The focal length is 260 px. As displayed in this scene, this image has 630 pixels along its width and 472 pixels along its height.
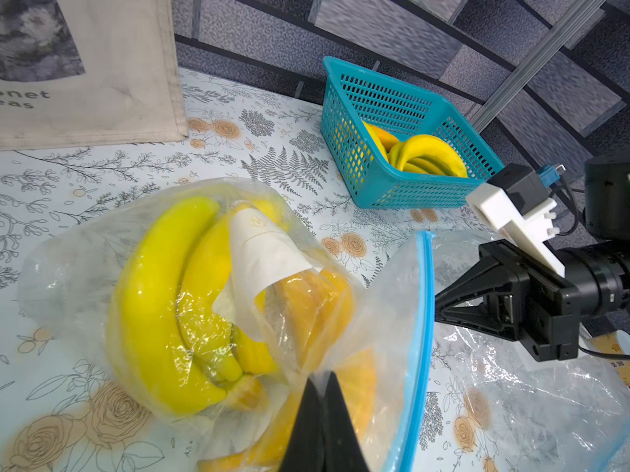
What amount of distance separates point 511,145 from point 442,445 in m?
0.731

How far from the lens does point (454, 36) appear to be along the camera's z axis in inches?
22.50

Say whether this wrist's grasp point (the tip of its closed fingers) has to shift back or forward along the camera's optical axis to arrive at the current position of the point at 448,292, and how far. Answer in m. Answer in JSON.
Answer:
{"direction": "forward", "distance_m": 0.157}

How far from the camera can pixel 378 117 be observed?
22.08 inches

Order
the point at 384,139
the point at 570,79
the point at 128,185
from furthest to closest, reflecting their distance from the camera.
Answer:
the point at 570,79, the point at 384,139, the point at 128,185

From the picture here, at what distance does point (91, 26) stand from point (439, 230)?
52.6cm

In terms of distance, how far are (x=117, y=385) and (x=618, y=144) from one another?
0.883 m

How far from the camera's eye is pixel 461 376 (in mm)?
333

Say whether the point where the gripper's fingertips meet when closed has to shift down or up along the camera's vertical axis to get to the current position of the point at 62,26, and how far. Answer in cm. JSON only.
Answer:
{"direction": "up", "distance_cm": 20.4}

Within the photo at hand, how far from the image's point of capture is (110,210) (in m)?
0.265

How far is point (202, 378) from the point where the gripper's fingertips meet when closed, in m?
0.088

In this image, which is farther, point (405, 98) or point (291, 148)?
point (405, 98)

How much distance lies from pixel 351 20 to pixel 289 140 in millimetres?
253

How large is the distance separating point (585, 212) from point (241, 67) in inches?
21.36

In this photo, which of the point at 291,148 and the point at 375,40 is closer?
the point at 291,148

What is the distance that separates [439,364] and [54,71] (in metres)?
0.477

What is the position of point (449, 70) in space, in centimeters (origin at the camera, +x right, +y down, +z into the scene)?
(32.3, -37.3, 63.2)

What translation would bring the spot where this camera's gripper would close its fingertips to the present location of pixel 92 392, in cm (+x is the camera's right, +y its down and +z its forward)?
(-16.0, 5.5, 9.7)

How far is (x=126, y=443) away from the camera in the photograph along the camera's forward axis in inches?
7.32

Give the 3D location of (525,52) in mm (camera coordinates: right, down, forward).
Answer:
(522, -426, 648)

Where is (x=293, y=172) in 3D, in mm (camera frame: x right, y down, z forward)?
(-33, -93, 412)

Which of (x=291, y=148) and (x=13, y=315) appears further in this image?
(x=291, y=148)

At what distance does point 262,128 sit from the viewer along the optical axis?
43.9 centimetres

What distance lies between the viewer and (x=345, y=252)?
0.366 meters

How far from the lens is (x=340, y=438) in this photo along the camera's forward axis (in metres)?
0.065

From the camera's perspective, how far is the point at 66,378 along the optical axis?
0.191 meters

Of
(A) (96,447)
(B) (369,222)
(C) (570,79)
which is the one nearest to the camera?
(A) (96,447)
